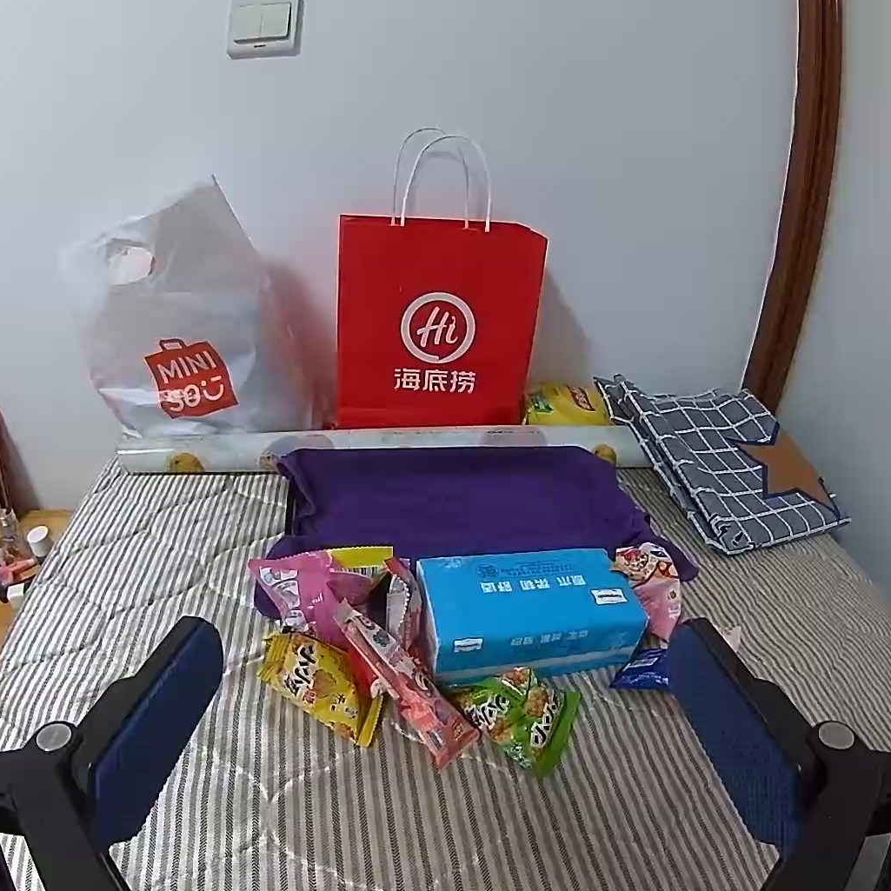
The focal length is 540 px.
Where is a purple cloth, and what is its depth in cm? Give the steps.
Location: (453, 498)
Opposite edges: (294, 495), (647, 515)
Size in the image = sqrt((647 - 294)**2 + (515 - 495)**2) = 354 px
Real size ~ 34.8 cm
Depth = focal length * real size / size in the image = 540 * 34.8 / 354 = 53.1 cm
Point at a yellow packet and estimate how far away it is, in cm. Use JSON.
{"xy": [303, 668], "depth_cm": 30.3}
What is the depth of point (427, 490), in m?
0.566
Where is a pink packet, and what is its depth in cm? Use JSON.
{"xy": [651, 569], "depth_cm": 39.0}
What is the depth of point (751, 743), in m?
0.068
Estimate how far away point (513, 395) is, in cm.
64.8
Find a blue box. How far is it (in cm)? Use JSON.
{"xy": [554, 612], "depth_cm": 34.8}
